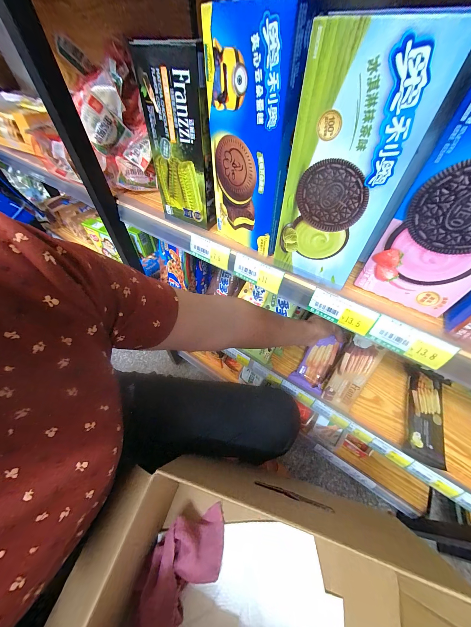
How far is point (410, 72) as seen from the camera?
0.474 feet

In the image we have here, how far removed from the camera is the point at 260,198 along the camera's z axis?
27.4 centimetres

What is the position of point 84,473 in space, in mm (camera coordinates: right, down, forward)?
(-131, 139, 194)

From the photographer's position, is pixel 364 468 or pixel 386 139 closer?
pixel 386 139

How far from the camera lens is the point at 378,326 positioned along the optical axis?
0.892 feet

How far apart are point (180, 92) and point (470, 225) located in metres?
0.324

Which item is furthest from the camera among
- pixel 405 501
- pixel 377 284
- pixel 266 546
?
pixel 405 501

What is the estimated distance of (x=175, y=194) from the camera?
1.145ft

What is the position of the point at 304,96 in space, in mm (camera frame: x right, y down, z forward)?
(56, -177, 182)

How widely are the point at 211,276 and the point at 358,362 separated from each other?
384mm

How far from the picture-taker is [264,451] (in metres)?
0.427

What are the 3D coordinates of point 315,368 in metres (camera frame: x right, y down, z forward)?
(0.179, 0.123, 0.502)

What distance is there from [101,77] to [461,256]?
0.674 meters

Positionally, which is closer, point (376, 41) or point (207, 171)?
point (376, 41)

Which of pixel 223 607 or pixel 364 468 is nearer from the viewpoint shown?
pixel 223 607

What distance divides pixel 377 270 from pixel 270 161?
0.568 ft

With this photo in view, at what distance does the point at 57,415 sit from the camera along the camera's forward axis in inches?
7.24

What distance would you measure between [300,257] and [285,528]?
45.2 cm

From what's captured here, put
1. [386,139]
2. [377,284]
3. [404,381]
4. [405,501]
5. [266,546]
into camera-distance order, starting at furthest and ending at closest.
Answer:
1. [405,501]
2. [404,381]
3. [266,546]
4. [377,284]
5. [386,139]

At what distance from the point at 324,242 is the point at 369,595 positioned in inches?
20.66

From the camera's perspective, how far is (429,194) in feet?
0.637

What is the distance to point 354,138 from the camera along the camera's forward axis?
0.178m

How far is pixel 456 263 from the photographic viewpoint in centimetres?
21.7
